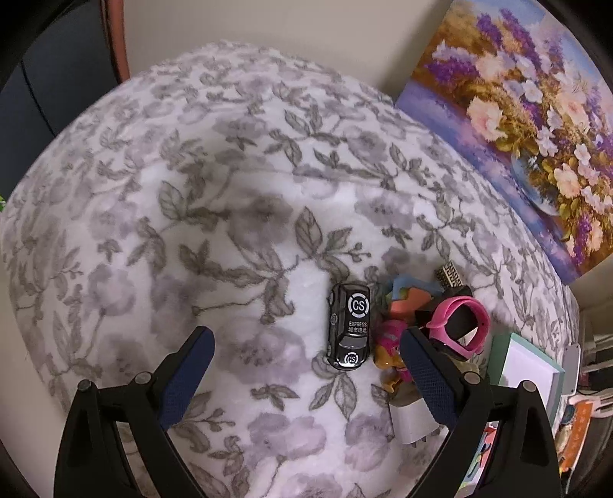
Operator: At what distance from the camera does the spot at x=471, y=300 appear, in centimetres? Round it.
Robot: approx. 15 centimetres
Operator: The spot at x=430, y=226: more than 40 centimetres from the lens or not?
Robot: no
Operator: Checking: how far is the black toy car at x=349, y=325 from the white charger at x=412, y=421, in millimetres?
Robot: approx. 105 millimetres
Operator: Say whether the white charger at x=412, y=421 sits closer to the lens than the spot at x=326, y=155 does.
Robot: yes
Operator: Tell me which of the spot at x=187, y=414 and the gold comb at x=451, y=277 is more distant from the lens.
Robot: the gold comb at x=451, y=277
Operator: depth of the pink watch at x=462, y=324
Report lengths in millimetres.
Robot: approx. 158 millimetres
